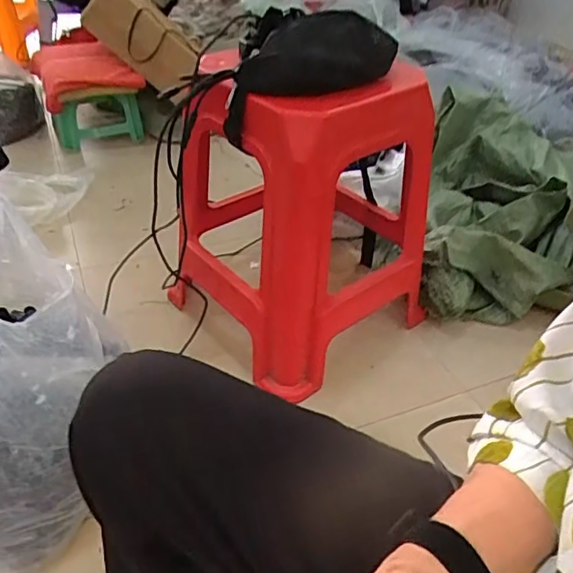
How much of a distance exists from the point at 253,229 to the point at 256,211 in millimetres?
62

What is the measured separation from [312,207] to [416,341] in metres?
0.416

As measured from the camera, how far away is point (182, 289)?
112.3 centimetres

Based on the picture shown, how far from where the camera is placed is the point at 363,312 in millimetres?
977

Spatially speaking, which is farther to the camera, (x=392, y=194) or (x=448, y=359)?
(x=392, y=194)

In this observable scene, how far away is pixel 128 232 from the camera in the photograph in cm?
131.9

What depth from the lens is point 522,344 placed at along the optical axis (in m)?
1.072

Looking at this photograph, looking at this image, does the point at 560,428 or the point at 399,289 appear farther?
the point at 399,289

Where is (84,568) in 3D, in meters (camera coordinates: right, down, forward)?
(-0.265, 0.370, 0.725)

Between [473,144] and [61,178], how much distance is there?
1099 mm

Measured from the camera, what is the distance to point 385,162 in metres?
1.300

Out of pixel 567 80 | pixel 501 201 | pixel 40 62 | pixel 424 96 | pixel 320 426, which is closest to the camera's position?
pixel 320 426

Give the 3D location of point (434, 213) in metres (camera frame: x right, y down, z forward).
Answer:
(0.329, -0.163, 1.230)

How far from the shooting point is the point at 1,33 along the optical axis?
97.12 inches

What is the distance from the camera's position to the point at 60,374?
676mm

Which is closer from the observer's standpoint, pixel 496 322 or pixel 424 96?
pixel 424 96

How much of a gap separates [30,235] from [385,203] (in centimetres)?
81.3

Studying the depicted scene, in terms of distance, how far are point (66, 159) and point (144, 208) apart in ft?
1.336

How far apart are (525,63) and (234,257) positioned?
1244 mm

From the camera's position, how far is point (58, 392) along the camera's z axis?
0.657 m

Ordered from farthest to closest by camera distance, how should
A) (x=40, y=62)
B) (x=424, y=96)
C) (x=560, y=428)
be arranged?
(x=40, y=62)
(x=424, y=96)
(x=560, y=428)

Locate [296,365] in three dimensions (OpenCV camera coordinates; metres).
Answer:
(0.017, 0.137, 0.960)

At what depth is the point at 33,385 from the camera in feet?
2.047
